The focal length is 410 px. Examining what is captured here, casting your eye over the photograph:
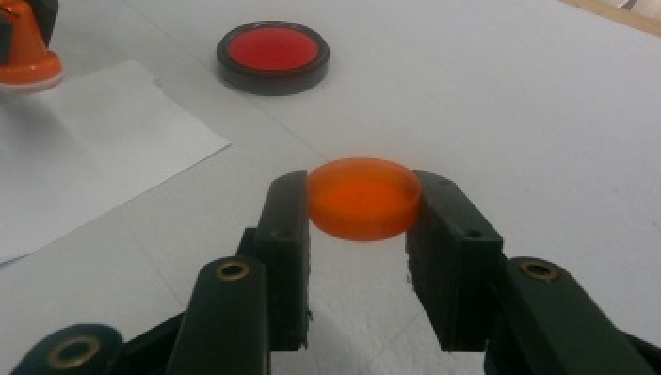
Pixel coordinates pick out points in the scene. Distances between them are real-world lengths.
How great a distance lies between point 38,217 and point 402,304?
151 mm

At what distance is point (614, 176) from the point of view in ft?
0.68

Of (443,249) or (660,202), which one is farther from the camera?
(660,202)

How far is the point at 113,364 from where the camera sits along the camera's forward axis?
0.06 metres

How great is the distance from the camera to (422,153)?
0.21 m

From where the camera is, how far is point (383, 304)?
0.496 feet

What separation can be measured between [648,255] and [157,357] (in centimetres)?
19.6

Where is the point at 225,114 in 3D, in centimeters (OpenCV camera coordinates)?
(-5.7, -4.0, 22.1)

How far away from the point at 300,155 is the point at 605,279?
0.461ft

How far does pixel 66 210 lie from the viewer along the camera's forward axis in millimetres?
170

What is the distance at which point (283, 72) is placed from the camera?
231 mm

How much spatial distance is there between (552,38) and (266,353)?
33.6 centimetres

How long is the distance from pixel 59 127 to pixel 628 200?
283 millimetres

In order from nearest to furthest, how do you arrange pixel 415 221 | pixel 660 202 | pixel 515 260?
pixel 515 260
pixel 415 221
pixel 660 202

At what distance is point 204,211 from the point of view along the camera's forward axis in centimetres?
17.5

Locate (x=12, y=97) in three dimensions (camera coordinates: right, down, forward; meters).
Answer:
(-0.175, -0.050, 0.219)

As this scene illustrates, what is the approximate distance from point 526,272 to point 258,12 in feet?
0.96

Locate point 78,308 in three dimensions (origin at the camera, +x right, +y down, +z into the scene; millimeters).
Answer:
(-89, 42, 142)

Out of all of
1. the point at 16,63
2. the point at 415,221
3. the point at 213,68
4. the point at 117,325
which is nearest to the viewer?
the point at 415,221

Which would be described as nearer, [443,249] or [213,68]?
[443,249]

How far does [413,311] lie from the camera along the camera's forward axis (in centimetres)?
15.0

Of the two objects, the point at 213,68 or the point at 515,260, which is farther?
the point at 213,68

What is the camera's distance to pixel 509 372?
0.220 feet
